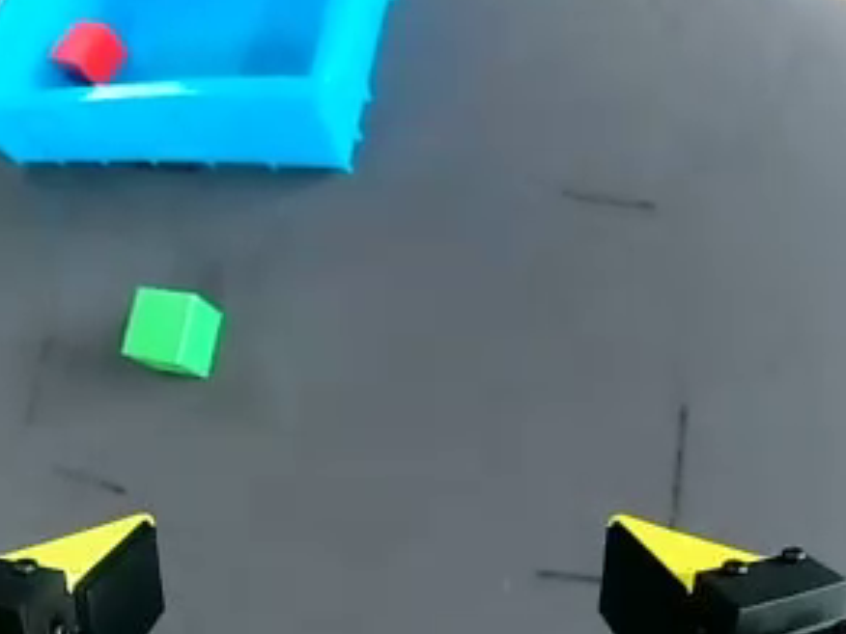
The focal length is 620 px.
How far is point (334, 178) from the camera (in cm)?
28.3
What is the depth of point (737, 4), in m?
0.285
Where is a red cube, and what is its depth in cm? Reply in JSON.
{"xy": [91, 47], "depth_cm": 29.8}
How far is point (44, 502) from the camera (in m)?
0.258
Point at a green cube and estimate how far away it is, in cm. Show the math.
Position in the image: (175, 328)
Edges: (164, 372), (180, 292)
Apparent size = sqrt((180 - 164)^2 + (372 - 292)^2) = 82 px
Actual size: about 3.4 cm
Distance = focal length * actual size / apparent size = 620 * 3.4 / 82 = 25.7 cm
